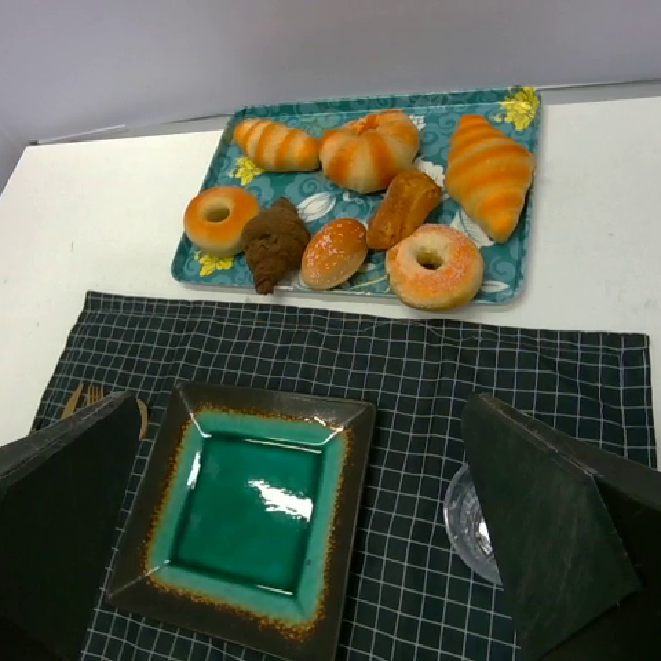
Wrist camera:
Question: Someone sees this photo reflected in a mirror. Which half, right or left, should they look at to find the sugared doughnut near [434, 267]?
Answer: Left.

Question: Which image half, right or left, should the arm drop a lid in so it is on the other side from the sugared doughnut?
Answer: Left.

